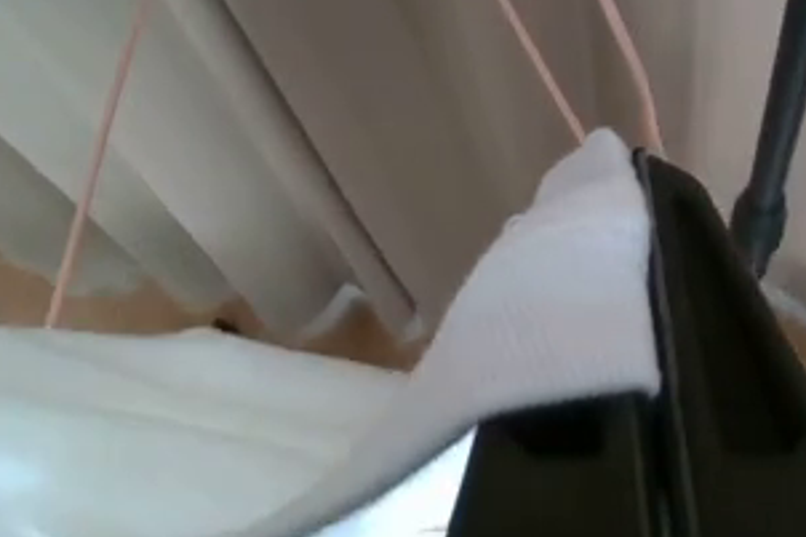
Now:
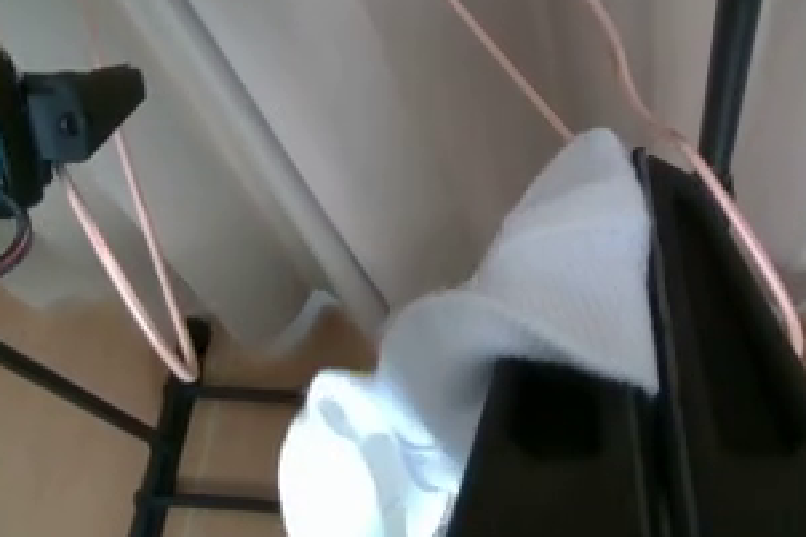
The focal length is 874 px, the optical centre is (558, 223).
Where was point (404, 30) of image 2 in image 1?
[440, 29]
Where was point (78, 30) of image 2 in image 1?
[115, 26]
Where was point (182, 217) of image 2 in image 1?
[214, 213]
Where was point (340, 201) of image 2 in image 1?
[371, 200]
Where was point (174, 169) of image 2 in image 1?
[207, 165]
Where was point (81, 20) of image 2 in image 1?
[118, 15]
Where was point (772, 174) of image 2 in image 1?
out of view
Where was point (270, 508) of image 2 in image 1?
hidden
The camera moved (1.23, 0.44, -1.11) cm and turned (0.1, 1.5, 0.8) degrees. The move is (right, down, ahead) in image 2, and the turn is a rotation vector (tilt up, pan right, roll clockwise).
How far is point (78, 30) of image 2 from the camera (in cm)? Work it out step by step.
Match in image 1: (115, 26)
Lens distortion: small
Without the rotation = (115, 26) rotated by (-0.1, -1.5, -0.8) degrees = (83, 31)
Parallax in x = 83 - 78 = 5 px, too small to triangulate
Estimated depth ≈ 83.5 cm
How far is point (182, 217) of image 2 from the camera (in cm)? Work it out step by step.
Match in image 1: (214, 213)
Lens distortion: small
Without the rotation = (214, 213) rotated by (-0.1, -1.5, -0.8) degrees = (187, 219)
Parallax in x = 187 - 182 = 5 px, too small to triangulate
Estimated depth ≈ 111.4 cm
